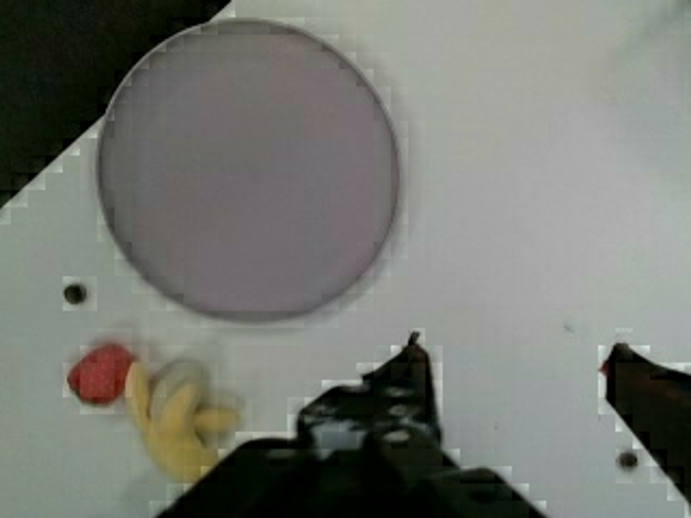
1. Give the 3D distance separating the spot at pixel (x=417, y=37) and the spot at pixel (x=87, y=193). (in millimetres)
304
2. Can you tell how far the spot at pixel (x=592, y=132) is from the camera? (in millimetres)
554
3. Is there a small red strawberry in view?
yes
4. Where in the image do you see a lumpy yellow toy, and how far from the camera (in millimetres)?
(x=178, y=415), 546mm
